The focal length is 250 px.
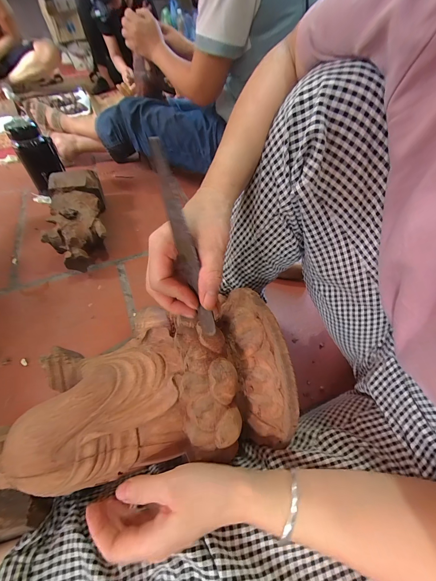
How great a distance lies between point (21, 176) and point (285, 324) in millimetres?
1027

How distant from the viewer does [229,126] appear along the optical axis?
276 mm

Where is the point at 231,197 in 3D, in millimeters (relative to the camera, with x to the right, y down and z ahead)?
(13, -92, 248)

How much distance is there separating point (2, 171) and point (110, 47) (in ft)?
2.736

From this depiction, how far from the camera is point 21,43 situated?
120.6 centimetres

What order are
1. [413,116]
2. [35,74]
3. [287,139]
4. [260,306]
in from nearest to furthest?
[413,116], [287,139], [260,306], [35,74]

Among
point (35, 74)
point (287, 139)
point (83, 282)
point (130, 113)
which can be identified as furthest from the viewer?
point (35, 74)

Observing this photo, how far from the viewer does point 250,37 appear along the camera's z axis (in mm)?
545

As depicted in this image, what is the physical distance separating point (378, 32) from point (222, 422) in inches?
13.48

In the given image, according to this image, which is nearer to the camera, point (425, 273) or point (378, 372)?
point (425, 273)

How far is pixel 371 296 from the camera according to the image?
309 millimetres

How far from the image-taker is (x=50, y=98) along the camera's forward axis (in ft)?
4.344

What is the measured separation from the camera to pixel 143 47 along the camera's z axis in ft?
2.196

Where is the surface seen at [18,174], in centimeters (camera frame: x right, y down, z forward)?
(-71.8, -41.7, 90.0)

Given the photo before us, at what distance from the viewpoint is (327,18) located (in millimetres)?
212

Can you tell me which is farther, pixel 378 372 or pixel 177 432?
pixel 378 372

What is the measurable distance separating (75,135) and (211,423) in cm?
110.6

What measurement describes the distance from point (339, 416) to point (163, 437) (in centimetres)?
22.9

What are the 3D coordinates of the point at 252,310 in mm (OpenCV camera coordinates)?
(42, 25, 304)

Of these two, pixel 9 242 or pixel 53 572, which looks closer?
pixel 53 572

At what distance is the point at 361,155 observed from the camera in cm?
23.0

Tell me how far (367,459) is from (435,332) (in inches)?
7.04

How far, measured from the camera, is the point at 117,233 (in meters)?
0.730
